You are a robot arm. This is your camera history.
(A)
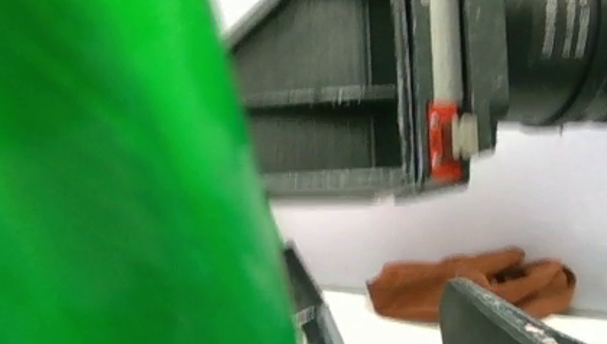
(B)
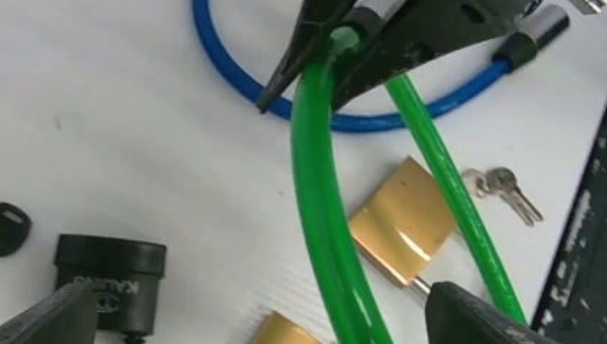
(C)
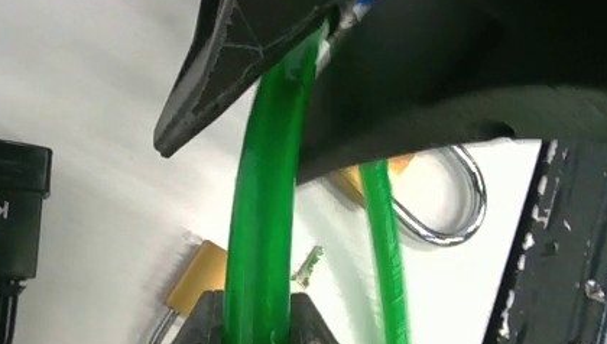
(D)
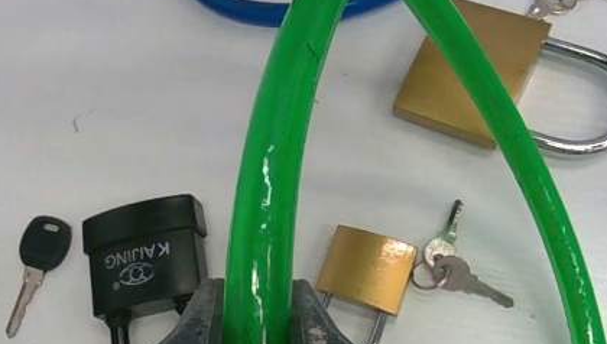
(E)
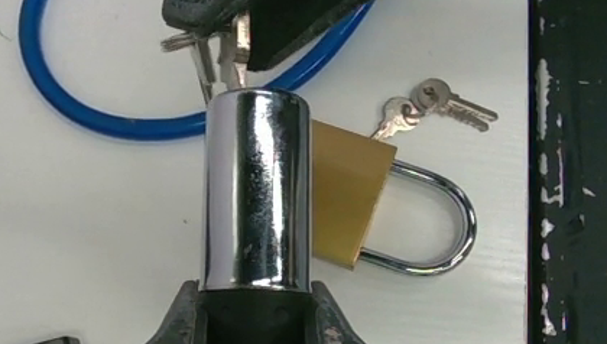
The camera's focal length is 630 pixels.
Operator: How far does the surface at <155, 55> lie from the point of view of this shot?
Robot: 14 inches
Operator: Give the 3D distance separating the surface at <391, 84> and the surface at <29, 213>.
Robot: 8 inches
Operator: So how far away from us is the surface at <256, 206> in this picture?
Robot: 5 inches
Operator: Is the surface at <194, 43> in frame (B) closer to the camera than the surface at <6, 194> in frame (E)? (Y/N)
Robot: N
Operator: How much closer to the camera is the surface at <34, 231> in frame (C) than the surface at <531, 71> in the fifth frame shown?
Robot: 5 inches
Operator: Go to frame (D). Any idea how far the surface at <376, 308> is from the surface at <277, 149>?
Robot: 6 inches
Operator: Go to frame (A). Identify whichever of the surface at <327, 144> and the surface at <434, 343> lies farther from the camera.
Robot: the surface at <434, 343>
